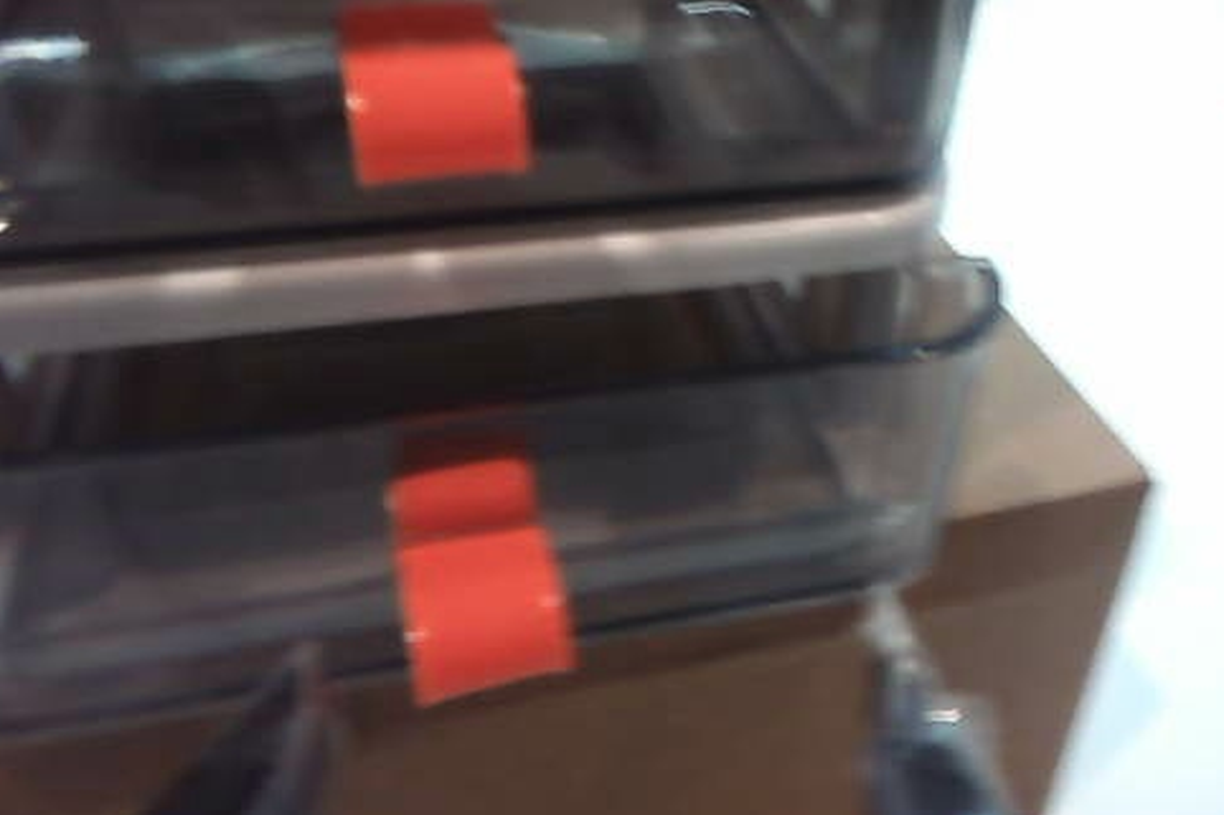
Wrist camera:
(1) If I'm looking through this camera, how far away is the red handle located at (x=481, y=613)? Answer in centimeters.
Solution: Close to 13.0 cm.
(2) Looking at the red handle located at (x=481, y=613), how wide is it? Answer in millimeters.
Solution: That'd be about 18 mm.
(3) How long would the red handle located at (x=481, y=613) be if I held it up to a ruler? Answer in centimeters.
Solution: Probably 2.7 cm.
